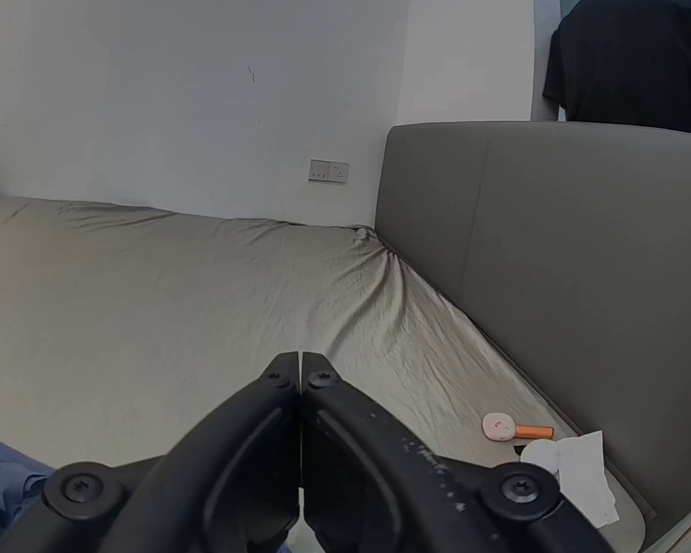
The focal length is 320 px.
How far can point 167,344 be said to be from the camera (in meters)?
0.519

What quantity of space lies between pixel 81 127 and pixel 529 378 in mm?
1853

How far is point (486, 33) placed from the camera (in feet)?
2.268

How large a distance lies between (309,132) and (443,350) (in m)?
1.064

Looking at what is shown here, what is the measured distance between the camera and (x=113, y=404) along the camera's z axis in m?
0.360

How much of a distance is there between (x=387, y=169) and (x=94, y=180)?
1371 millimetres

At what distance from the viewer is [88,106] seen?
95.7 centimetres

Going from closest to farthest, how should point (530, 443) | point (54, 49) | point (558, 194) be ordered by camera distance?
point (530, 443) < point (558, 194) < point (54, 49)

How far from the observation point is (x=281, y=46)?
108.7 centimetres

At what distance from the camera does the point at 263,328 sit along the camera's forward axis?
0.639m

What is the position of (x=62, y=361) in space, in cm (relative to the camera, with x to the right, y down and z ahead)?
(-46.2, 17.1, 38.1)

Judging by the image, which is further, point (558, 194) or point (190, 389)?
point (558, 194)

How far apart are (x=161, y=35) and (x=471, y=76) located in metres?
1.281

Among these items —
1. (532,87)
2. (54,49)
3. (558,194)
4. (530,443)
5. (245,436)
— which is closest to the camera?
(245,436)

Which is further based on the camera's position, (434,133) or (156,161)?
(156,161)

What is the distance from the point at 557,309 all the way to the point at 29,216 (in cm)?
172.9

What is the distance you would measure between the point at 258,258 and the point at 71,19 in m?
1.508

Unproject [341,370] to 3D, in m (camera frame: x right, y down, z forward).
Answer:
(-0.004, 0.172, 0.567)

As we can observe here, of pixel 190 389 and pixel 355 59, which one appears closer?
pixel 190 389

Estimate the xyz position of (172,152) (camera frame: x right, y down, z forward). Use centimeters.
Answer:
(-75.4, -52.3, 116.4)

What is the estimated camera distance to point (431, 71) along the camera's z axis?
1.018 meters

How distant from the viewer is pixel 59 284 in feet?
1.830

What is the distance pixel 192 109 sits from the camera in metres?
1.110
